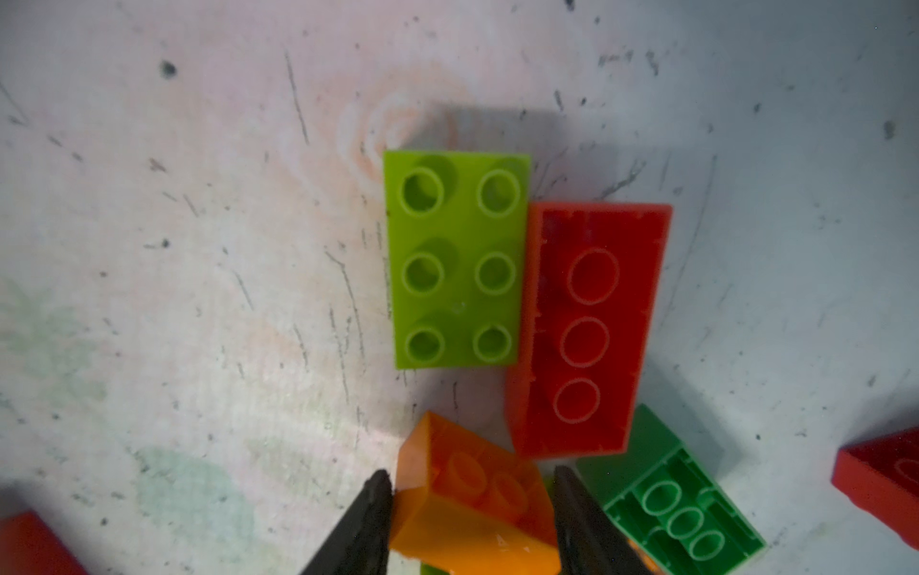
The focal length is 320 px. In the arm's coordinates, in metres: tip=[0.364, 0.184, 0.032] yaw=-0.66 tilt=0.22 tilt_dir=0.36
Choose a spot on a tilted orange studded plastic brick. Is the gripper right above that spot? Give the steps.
Tilted orange studded plastic brick: at (463, 509)
Spot straight below the gripper: (465, 481)
Gap right in the image: about -0.002 m
Gap up in the image: about 0.005 m (as if seen from straight overhead; perspective puts the point's pixel below the landing spot)
Image right, in the arm's axes = (cos(yaw), sin(yaw)) = (cos(-0.66), sin(-0.66)) = (0.790, -0.613)
Image up, in the arm's axes = (-sin(yaw), cos(yaw)) = (0.613, 0.790)
Move = gap right * image right + gap up * image up = -0.002 * (0.790, -0.613) + 0.005 * (0.613, 0.790) = (0.001, 0.005) m
New position = tip + move = (0.364, 0.184) + (0.001, 0.005) = (0.365, 0.189) m
Length of the move = sqrt(0.001^2 + 0.005^2) = 0.005 m
Lined up (within 0.02 m)? 0.005 < 0.02, so yes
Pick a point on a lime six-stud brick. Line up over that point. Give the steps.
Lime six-stud brick: at (458, 259)
Spot straight below the gripper: (465, 481)
Gap right in the image: about -0.004 m
Gap up in the image: about 0.062 m
Image right, in the arm's axes = (cos(yaw), sin(yaw)) = (cos(-0.66), sin(-0.66)) = (0.790, -0.613)
Image up, in the arm's axes = (-sin(yaw), cos(yaw)) = (0.613, 0.790)
Move = gap right * image right + gap up * image up = -0.004 * (0.790, -0.613) + 0.062 * (0.613, 0.790) = (0.035, 0.051) m
New position = tip + move = (0.364, 0.184) + (0.035, 0.051) = (0.399, 0.235) m
Length of the move = sqrt(0.035^2 + 0.051^2) = 0.062 m
Lined up before the move (within 0.02 m)? 0.062 >= 0.02, so no
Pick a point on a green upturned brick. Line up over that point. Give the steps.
Green upturned brick: at (671, 497)
Spot straight below the gripper: (465, 481)
Gap right in the image: about 0.065 m
Gap up in the image: about -0.010 m
Image right, in the arm's axes = (cos(yaw), sin(yaw)) = (cos(-0.66), sin(-0.66)) = (0.790, -0.613)
Image up, in the arm's axes = (-sin(yaw), cos(yaw)) = (0.613, 0.790)
Move = gap right * image right + gap up * image up = 0.065 * (0.790, -0.613) + (-0.010) * (0.613, 0.790) = (0.045, -0.048) m
New position = tip + move = (0.364, 0.184) + (0.045, -0.048) = (0.409, 0.136) m
Length of the move = sqrt(0.045^2 + (-0.048)^2) = 0.066 m
Lined up before the move (within 0.02 m)? 0.066 >= 0.02, so no
